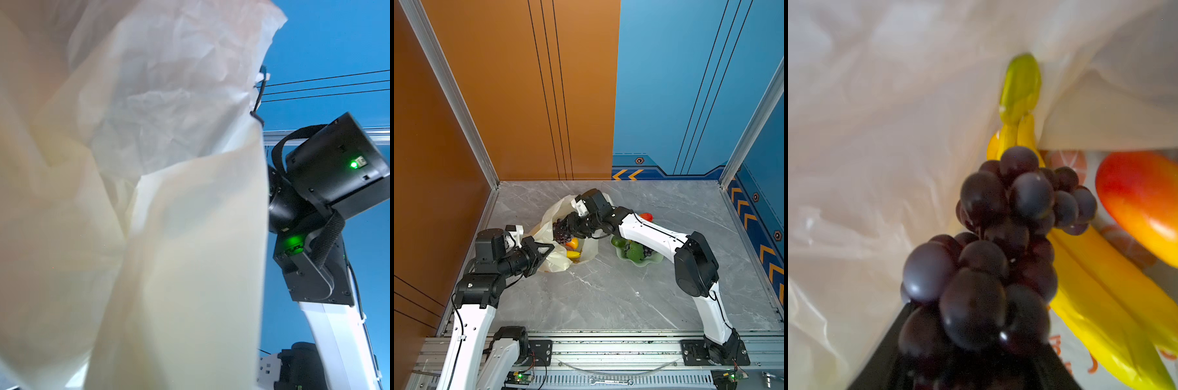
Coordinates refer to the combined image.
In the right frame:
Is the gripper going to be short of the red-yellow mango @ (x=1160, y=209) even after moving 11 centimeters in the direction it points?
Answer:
no
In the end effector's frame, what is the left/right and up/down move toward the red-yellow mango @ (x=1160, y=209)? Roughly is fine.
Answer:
12 centimeters right, then 2 centimeters up
